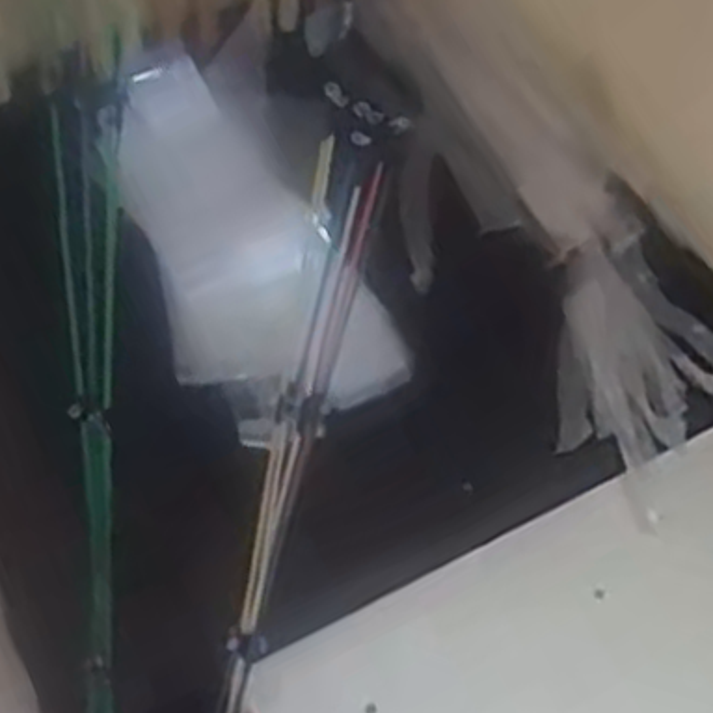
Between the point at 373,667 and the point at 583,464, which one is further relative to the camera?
the point at 583,464

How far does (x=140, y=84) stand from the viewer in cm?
103.2

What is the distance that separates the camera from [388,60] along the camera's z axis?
1155 millimetres

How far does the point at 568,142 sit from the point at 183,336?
0.353 meters

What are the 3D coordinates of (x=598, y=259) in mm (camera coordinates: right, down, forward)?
(184, -74, 979)

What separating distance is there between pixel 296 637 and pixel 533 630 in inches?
5.96

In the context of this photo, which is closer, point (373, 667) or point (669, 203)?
point (373, 667)

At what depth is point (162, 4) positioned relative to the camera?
1164mm

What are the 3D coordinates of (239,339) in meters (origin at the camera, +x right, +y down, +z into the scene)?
(-0.082, -0.013, 0.901)

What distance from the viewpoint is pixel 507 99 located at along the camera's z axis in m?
1.034

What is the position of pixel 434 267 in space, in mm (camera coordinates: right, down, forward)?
(62, -71, 1013)

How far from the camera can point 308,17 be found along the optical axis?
117.1 cm

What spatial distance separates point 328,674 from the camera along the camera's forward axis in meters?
0.792

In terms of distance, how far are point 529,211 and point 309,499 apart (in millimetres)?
302

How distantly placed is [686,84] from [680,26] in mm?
44

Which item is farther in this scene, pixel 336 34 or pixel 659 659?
pixel 336 34

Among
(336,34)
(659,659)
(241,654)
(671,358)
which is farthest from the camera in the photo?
(336,34)

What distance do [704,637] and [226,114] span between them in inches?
22.37

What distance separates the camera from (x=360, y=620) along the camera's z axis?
818 millimetres

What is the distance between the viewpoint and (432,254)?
101.8 cm

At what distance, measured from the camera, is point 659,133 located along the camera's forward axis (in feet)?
3.219

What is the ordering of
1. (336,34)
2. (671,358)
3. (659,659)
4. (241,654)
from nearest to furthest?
(241,654) < (659,659) < (671,358) < (336,34)

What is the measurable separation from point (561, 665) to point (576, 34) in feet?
1.555
